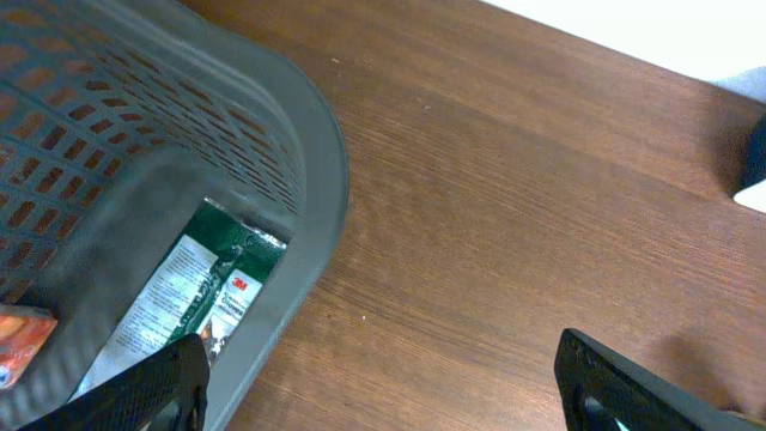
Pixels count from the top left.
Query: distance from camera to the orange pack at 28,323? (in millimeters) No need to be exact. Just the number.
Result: 351
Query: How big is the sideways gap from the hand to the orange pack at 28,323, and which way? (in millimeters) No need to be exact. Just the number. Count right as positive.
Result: -324
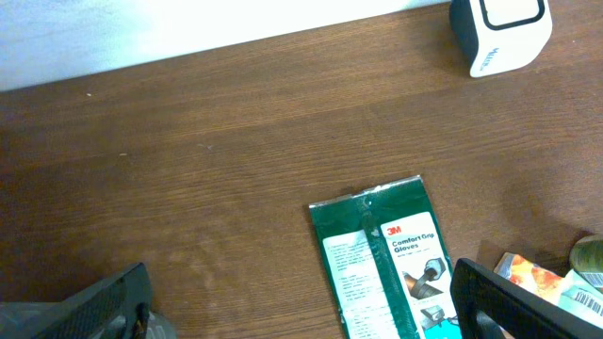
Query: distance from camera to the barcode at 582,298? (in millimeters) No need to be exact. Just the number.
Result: 303
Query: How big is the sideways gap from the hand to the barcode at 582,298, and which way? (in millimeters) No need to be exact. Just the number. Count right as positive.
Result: 281
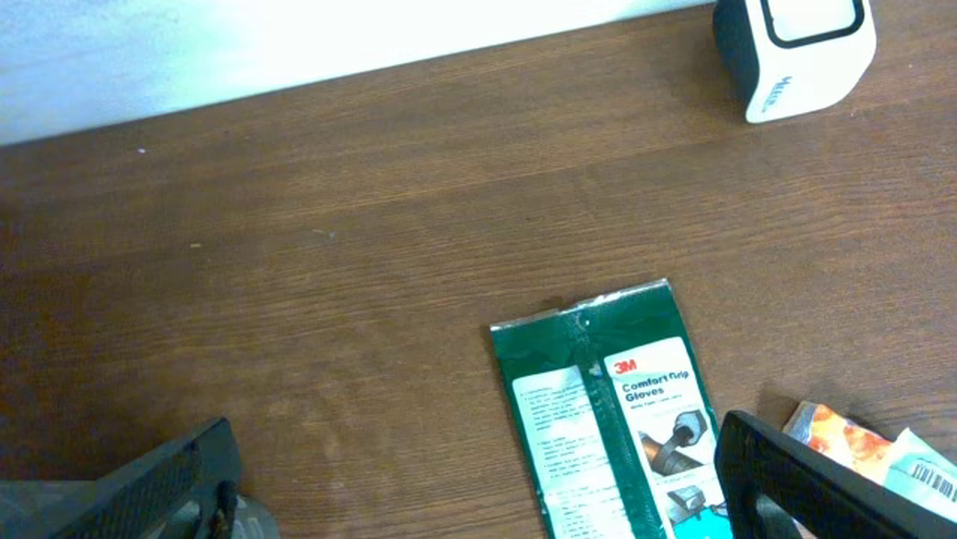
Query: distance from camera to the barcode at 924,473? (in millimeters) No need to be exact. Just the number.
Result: 303
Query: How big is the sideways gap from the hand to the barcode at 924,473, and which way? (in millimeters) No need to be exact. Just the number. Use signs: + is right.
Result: 281
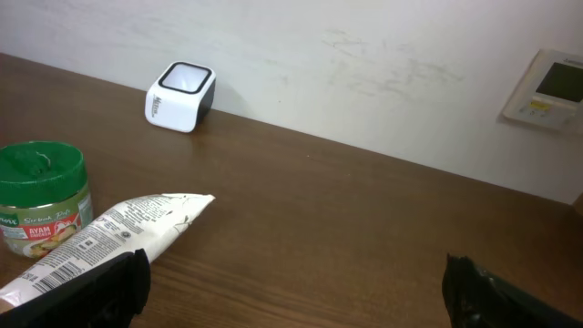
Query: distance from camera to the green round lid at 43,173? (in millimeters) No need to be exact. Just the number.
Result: 233
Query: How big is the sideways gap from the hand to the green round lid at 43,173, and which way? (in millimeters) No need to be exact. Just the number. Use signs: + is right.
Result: -196
